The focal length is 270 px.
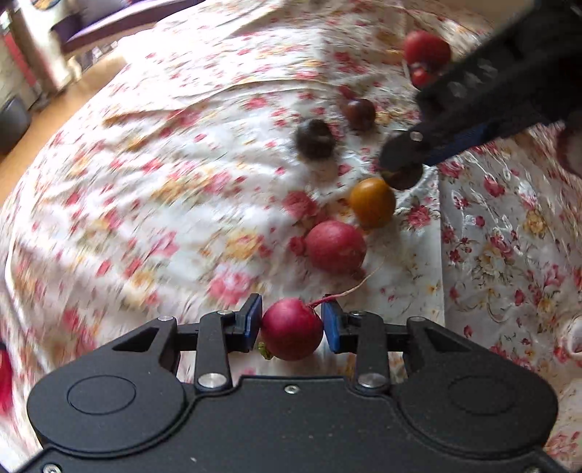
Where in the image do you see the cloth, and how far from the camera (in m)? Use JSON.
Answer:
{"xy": [181, 203], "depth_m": 0.216}

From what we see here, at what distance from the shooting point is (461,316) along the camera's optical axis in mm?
176

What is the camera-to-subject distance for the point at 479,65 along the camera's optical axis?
6.3 cm

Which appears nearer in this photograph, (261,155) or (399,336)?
(399,336)

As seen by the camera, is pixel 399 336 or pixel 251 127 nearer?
pixel 399 336

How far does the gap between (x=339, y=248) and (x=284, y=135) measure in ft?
0.418

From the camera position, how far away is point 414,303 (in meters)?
0.186

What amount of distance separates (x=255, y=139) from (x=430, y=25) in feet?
1.702

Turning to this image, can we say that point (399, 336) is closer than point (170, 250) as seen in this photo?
Yes

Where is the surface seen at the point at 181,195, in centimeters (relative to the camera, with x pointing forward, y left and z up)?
(22.1, 9.8, 3.7)

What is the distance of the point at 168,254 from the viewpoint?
0.194 meters

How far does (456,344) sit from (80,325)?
0.874 feet

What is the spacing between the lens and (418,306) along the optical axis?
18.4 cm

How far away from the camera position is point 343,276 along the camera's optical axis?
0.201m

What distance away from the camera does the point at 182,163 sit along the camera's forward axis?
0.246m

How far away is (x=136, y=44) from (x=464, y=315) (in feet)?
8.437

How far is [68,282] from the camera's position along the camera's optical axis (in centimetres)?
18.7

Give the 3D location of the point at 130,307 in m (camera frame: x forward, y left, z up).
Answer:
(0.176, 0.125, -0.054)
